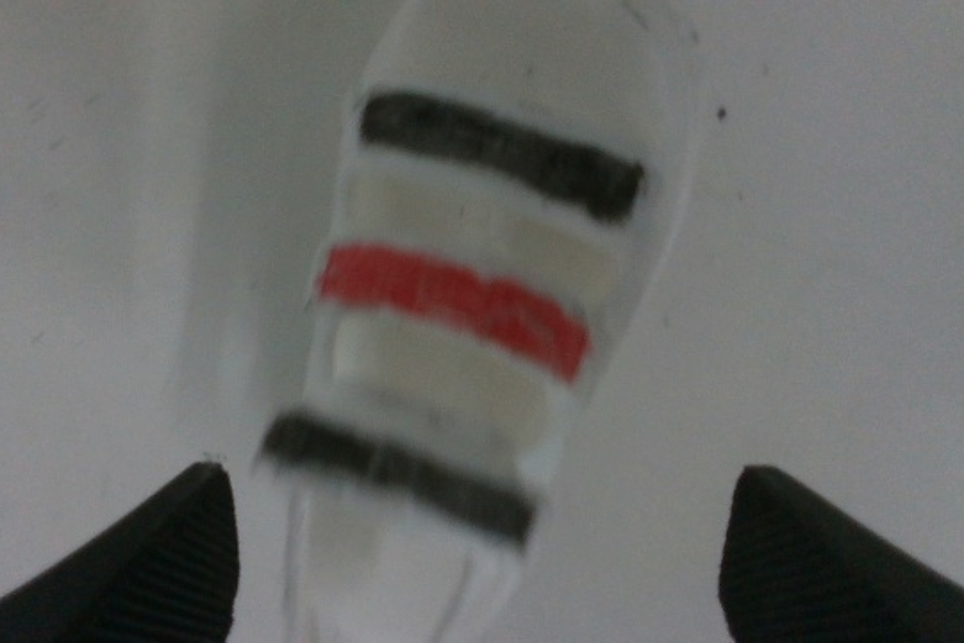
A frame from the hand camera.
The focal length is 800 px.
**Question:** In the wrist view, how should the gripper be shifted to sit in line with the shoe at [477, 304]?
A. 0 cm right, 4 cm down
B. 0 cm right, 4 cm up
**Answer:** B.

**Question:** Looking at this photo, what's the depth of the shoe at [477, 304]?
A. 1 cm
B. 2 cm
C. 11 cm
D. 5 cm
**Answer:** C.

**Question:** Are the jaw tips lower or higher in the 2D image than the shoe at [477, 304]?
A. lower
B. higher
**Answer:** A.

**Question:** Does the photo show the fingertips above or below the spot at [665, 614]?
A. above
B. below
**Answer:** A.

